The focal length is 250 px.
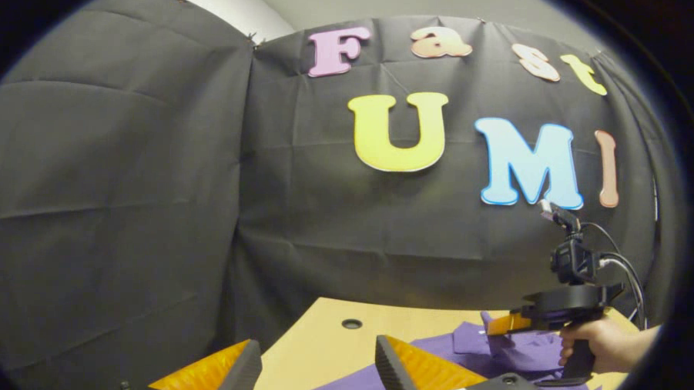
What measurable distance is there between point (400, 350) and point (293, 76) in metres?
1.144

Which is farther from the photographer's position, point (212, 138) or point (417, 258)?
point (212, 138)

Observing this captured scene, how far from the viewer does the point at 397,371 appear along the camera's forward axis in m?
0.085

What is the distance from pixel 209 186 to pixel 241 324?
704 mm

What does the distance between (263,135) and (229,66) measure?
1.558 ft

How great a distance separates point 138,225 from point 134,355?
44.4cm

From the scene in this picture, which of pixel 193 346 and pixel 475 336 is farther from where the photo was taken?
pixel 193 346

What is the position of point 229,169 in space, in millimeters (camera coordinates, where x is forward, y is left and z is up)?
(941, 483, 134)

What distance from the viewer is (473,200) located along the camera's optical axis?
0.669 m

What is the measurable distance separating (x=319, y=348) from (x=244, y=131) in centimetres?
98.9

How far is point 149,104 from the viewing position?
21.67 inches

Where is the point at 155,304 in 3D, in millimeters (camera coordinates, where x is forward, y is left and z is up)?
(498, 565, -350)

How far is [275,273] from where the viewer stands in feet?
2.816

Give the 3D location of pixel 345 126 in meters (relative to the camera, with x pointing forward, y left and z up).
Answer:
(0.850, 0.000, 0.278)

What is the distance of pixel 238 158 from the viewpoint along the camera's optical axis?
1000 mm

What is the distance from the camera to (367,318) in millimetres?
568

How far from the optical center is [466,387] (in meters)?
0.059

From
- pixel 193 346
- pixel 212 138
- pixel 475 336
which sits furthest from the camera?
pixel 212 138

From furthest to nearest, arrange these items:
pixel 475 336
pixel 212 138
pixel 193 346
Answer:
pixel 212 138
pixel 193 346
pixel 475 336

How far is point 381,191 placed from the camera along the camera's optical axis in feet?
2.519

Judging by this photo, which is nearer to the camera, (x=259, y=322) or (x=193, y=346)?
(x=193, y=346)

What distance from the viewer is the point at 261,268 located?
0.882m

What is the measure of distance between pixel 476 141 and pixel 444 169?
15.2 cm
